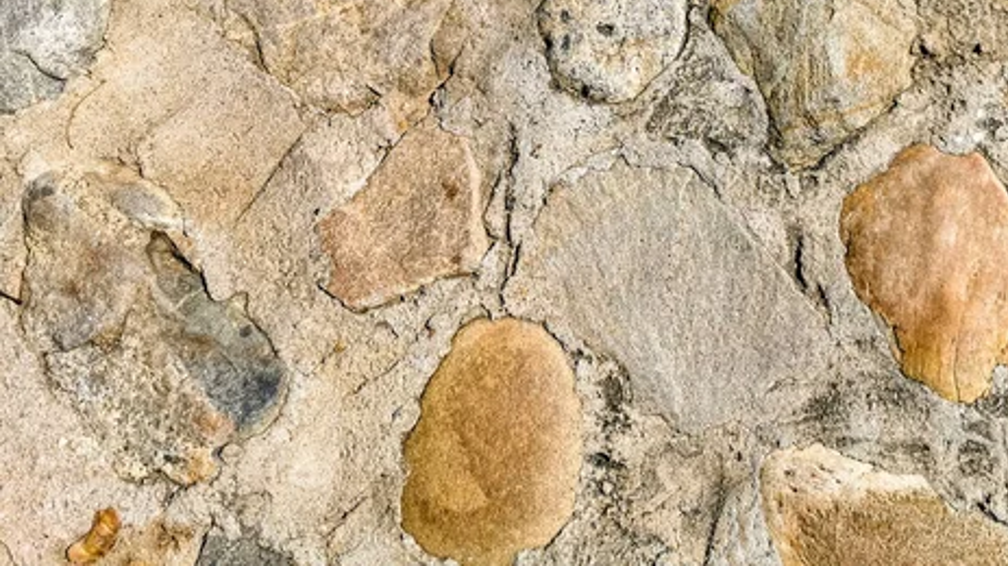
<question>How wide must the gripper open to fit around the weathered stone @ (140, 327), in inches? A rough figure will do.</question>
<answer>Roughly 4 inches.</answer>
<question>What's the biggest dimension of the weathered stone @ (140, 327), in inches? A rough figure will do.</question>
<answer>I'd guess 8 inches.</answer>
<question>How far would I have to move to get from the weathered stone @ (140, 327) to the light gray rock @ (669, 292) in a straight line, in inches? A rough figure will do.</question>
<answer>I get 12 inches.</answer>
